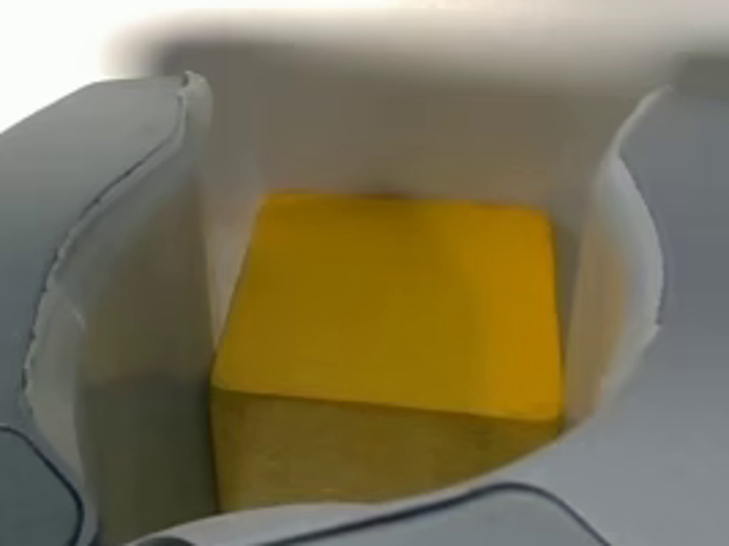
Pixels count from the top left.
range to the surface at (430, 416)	0.12 meters.
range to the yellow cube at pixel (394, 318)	0.13 meters.
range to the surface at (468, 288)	0.14 meters.
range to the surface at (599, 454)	0.07 meters.
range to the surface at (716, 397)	0.07 meters.
